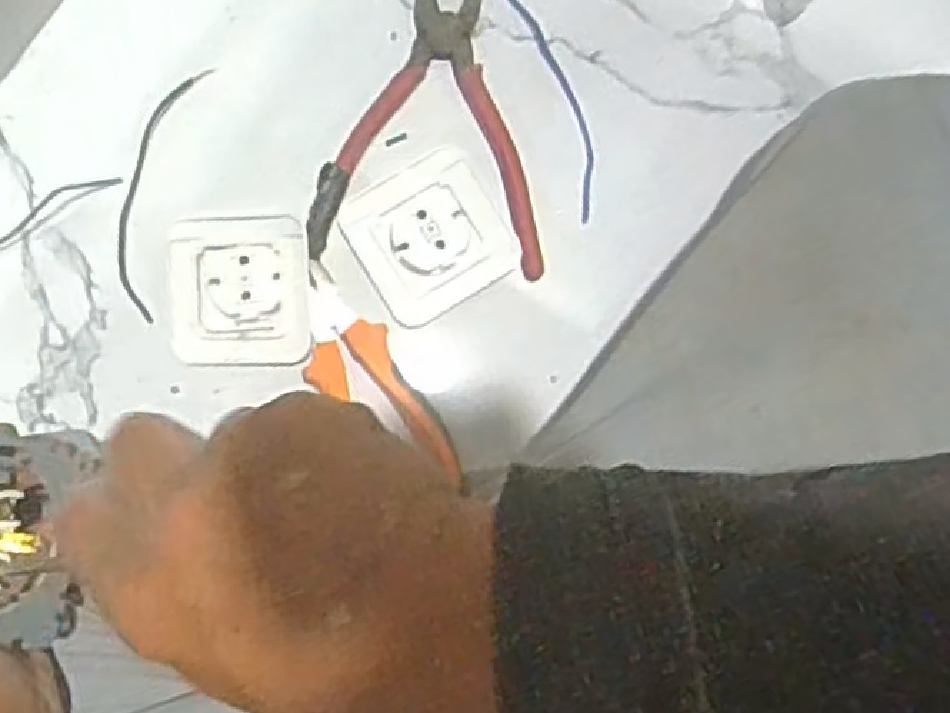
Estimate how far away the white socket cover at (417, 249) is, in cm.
54.1
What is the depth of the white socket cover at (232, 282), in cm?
53.5
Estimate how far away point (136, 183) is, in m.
0.55
